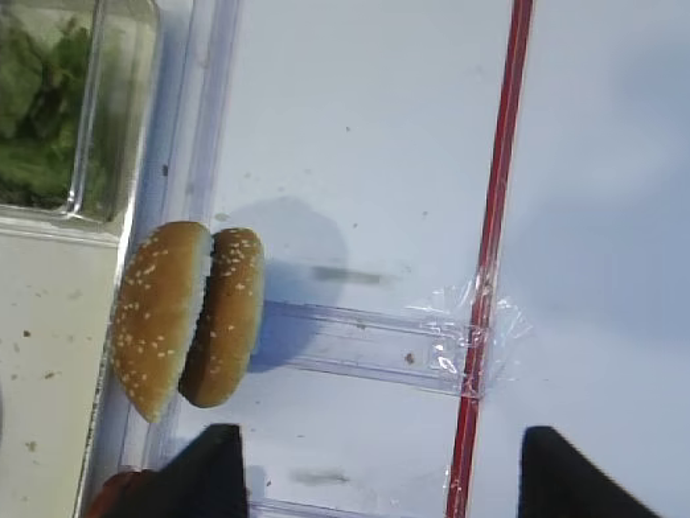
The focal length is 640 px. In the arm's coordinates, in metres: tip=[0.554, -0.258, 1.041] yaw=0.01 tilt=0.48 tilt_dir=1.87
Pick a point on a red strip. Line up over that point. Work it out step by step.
Red strip: at (477, 349)
Going straight down, the gripper lands at: (440, 391)
Error right in the picture ≈ 0.020 m
Error up in the picture ≈ 0.023 m
Picture right, in the arm's axes = (cos(yaw), sin(yaw)) = (cos(0.01), sin(0.01)) = (1.000, 0.010)
Picture up, in the arm's axes = (-sin(yaw), cos(yaw)) = (-0.010, 1.000)
Move = error right · picture right + error up · picture up = 0.020 · (1.000, 0.010) + 0.023 · (-0.010, 1.000) = (0.020, 0.023) m
Goal = tip + move = (0.554, -0.258) + (0.020, 0.023) = (0.574, -0.235) m
Distance to move = √(0.020² + 0.023²) = 0.030 m
Lined up before the move (within 0.02 m)? 0.030 ≥ 0.02, so no
